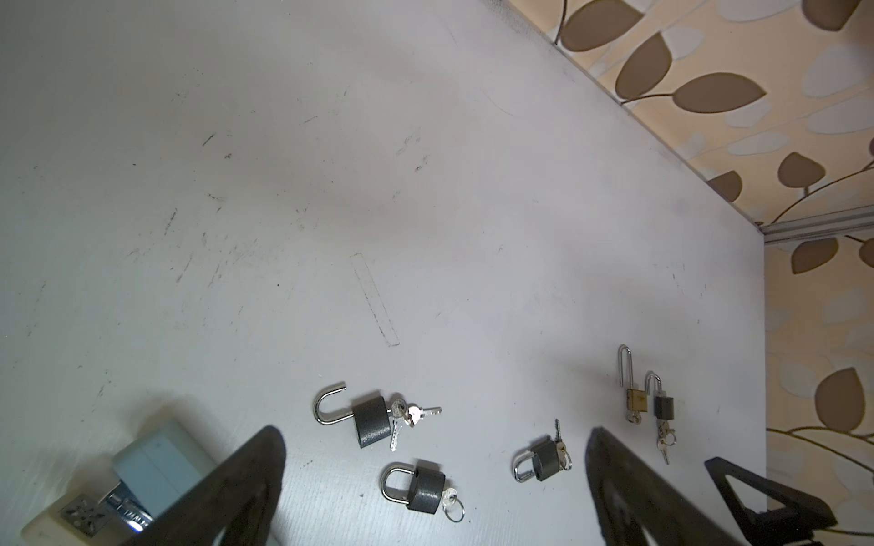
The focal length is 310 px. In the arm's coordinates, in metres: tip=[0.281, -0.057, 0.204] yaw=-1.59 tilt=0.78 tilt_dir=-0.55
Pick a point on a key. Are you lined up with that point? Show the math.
Key: at (417, 412)
Spot straight below the gripper: (331, 376)
Offset right in the image ≈ 0.080 m
Offset up in the image ≈ -0.035 m
Image right, in the arm's axes = (cos(yaw), sin(yaw)) = (cos(-1.59), sin(-1.59)) = (-0.019, -1.000)
Image up, in the arm's axes = (-sin(yaw), cos(yaw)) = (1.000, -0.019)
Move = offset right × image right + offset up × image up = 0.080 × (-0.019, -1.000) + (-0.035) × (1.000, -0.019) = (-0.037, -0.079) m
Target = tip + move = (0.281, -0.057) + (-0.037, -0.079) = (0.244, -0.136) m
Length of the move = √((-0.037)² + (-0.079)²) = 0.087 m
Lined up (within 0.02 m)? 0.087 ≥ 0.02, so no
